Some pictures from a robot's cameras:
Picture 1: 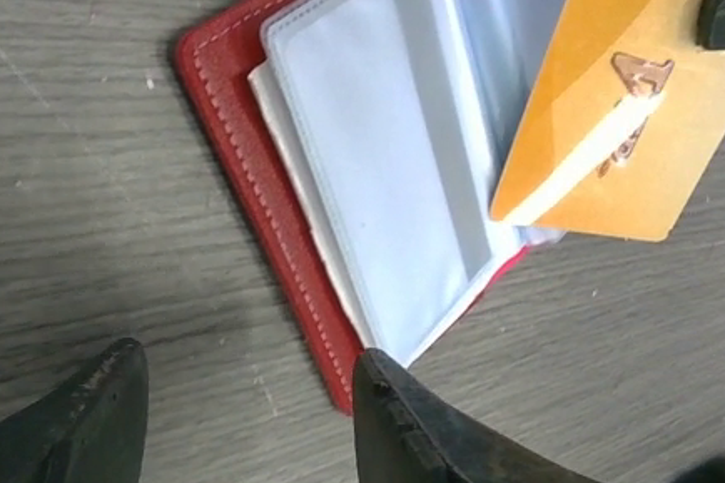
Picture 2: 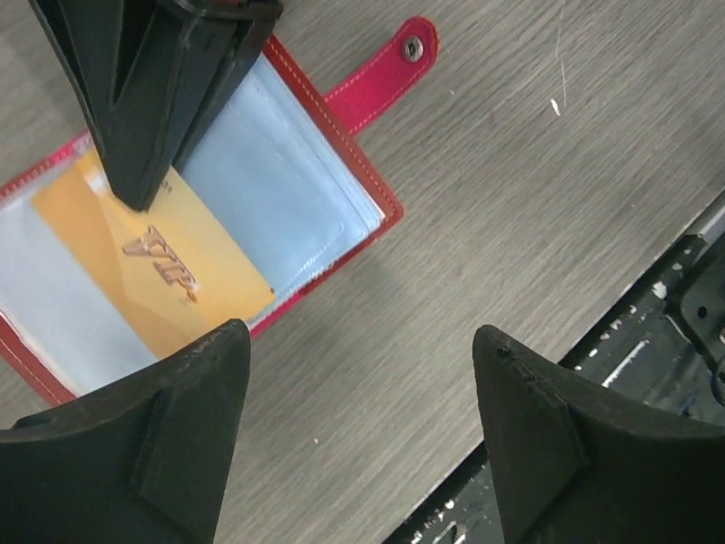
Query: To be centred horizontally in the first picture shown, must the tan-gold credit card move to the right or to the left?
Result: left
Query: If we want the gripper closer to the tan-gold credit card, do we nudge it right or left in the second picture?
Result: left
